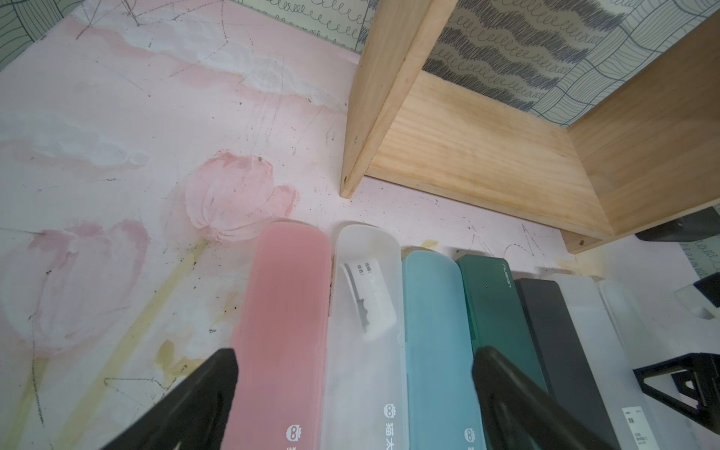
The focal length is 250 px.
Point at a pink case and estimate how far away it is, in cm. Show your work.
Position in the image: (281, 333)
Edges: (233, 334), (325, 341)
Span in the image = √((325 - 233)² + (341 - 334)²) = 92 px
Actual span ≈ 7.7 cm
Depth = focal length × actual span / span in the image = 250 × 7.7 / 92 = 20.9 cm
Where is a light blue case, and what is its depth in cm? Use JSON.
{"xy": [446, 424], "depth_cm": 22.4}
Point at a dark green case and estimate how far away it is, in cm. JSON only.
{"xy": [496, 316], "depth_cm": 28.2}
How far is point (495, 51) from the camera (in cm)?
48.3
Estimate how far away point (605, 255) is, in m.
0.44
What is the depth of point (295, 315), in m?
0.23
